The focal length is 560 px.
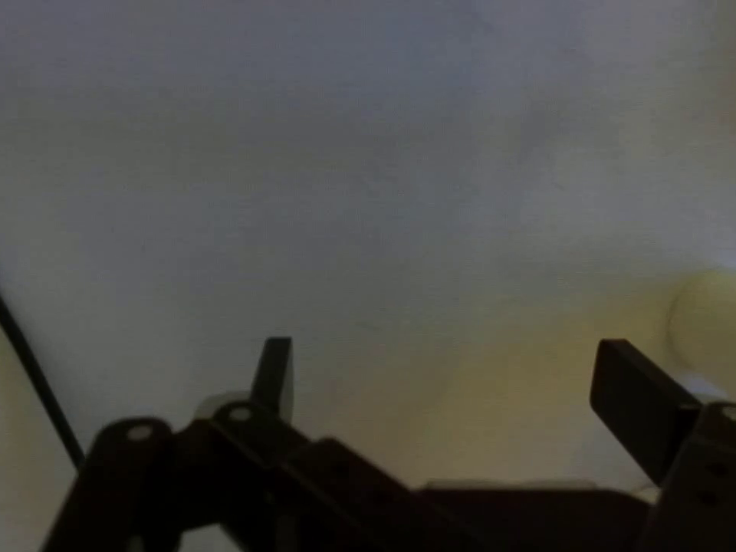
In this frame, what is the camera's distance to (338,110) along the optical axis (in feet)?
0.853

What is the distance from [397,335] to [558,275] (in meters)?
0.090

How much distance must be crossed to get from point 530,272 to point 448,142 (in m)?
0.080

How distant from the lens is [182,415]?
10.96 inches

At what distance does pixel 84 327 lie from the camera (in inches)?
10.23

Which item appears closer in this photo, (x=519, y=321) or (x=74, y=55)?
(x=74, y=55)

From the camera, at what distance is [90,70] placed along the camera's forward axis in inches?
9.32

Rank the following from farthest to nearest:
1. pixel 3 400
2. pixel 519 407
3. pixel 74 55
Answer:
pixel 519 407, pixel 3 400, pixel 74 55

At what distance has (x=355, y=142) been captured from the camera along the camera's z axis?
265 millimetres

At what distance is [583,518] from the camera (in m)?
0.090

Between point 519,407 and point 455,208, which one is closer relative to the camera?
point 455,208

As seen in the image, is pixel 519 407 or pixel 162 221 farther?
pixel 519 407

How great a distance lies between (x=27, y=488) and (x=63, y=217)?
139mm

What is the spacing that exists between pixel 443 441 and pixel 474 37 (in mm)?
206

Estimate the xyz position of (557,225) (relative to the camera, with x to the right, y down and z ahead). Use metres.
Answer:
(0.096, -0.026, 0.292)

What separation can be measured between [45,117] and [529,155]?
22.3 centimetres

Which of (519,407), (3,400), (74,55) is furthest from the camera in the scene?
(519,407)

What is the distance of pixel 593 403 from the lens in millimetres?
165

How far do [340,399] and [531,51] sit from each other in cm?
19.4

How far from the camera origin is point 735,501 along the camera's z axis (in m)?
0.086

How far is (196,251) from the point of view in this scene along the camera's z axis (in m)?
0.262

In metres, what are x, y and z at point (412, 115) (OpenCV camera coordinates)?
(0.021, -0.076, 0.266)

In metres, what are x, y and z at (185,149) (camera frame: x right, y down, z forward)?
(-0.083, -0.058, 0.251)
